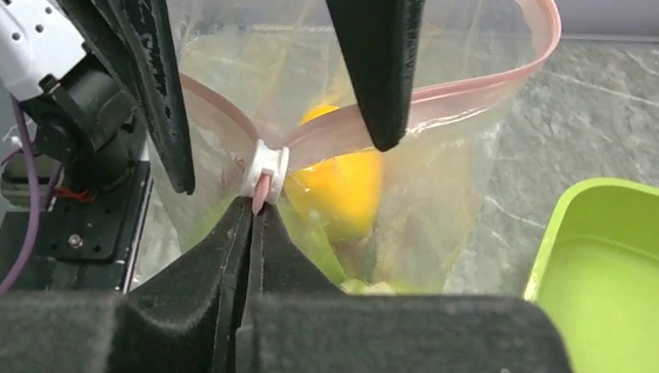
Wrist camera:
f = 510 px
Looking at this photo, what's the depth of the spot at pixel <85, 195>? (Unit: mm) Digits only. 471
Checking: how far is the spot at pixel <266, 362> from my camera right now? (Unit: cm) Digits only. 3.1
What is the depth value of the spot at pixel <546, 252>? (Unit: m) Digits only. 0.414
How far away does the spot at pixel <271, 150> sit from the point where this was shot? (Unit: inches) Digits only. 5.4
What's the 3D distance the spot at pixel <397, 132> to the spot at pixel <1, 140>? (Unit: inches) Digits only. 20.3
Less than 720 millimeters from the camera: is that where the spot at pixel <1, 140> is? yep
